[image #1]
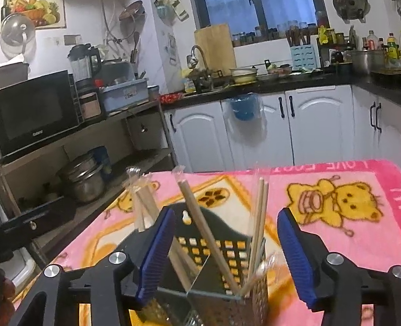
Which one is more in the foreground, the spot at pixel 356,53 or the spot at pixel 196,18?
The spot at pixel 356,53
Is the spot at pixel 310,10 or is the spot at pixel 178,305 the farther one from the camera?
The spot at pixel 310,10
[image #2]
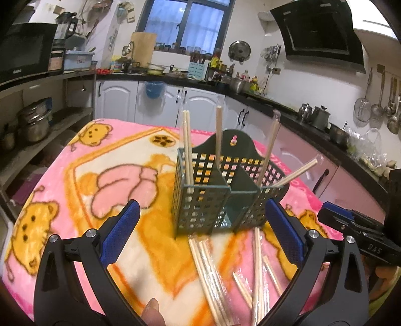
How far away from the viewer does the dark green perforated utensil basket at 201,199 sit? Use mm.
Approximately 193 mm
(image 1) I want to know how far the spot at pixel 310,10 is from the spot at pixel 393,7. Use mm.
Approximately 733 mm
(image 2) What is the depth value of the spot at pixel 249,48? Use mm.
Approximately 1554 mm
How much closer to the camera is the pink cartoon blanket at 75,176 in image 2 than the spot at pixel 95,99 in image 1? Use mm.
843 mm
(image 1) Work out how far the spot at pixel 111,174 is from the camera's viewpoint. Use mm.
Approximately 1404 mm
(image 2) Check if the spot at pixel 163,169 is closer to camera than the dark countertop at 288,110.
Yes
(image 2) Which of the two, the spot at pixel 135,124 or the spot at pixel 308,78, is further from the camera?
The spot at pixel 308,78
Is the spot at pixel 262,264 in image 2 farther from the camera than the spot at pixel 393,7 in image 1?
No
